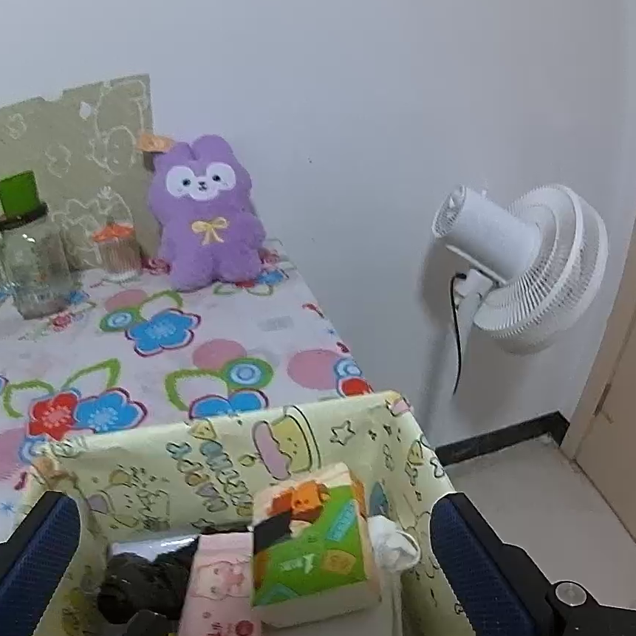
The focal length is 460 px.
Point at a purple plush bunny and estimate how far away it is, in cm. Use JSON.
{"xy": [210, 213], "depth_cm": 54.3}
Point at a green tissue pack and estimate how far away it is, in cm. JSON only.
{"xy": [317, 552], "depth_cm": 18.3}
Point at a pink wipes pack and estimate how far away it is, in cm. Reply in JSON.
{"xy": [221, 634], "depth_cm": 18.3}
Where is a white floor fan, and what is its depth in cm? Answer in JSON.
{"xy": [524, 264], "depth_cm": 58.1}
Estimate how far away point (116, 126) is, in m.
0.56
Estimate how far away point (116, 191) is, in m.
0.62
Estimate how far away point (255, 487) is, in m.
0.25
